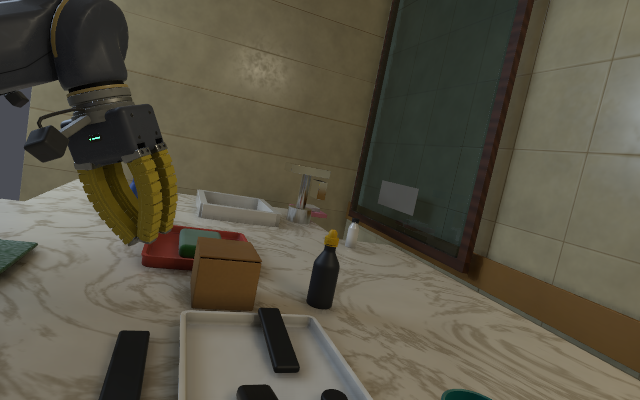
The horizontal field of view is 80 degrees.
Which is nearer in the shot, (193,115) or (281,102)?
(193,115)

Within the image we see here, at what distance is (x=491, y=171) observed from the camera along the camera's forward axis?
141.8 cm

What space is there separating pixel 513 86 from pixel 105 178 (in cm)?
146.9

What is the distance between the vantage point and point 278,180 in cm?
246.3

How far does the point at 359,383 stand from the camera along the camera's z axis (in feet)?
1.751

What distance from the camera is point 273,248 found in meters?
1.289

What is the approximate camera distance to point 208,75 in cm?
222.2

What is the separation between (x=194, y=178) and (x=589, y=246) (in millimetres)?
1960

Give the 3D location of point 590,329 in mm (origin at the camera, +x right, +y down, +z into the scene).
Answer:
(754, 361, 1060)

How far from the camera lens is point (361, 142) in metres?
2.613

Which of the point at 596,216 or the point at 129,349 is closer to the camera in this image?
the point at 129,349

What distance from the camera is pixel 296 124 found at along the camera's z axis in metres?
2.442

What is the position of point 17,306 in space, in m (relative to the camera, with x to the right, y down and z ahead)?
(-0.487, 0.171, 0.612)

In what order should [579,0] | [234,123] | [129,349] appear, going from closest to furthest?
1. [129,349]
2. [579,0]
3. [234,123]

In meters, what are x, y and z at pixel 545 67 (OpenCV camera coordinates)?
(0.794, -0.466, 1.338)

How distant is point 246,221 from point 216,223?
0.143 m

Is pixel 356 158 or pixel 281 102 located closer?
pixel 281 102

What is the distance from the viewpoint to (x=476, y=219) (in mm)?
1431

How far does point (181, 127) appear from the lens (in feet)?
7.282

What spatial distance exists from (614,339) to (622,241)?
0.855ft

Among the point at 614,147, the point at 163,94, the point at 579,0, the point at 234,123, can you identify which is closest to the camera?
the point at 614,147

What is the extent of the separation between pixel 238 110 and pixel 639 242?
6.503 ft

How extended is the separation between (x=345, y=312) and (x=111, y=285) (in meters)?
0.489
